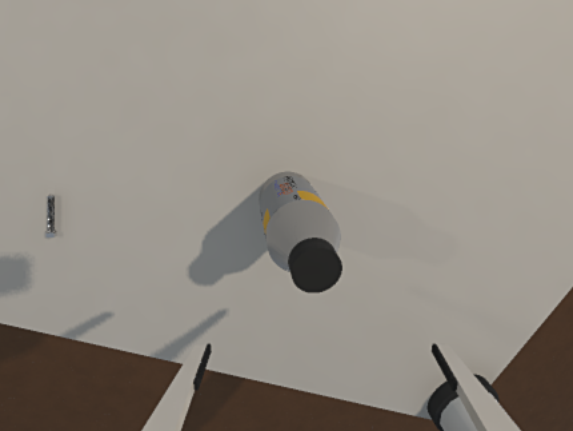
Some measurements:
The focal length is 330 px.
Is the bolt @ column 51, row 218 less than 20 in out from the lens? Yes.
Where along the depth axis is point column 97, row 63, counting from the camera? 9.5 in.
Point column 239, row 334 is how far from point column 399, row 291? 7.0 in.
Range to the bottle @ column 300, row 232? 8.0 in.
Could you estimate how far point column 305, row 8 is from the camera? 9.7 in.
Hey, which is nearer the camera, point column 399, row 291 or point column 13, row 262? Point column 13, row 262.
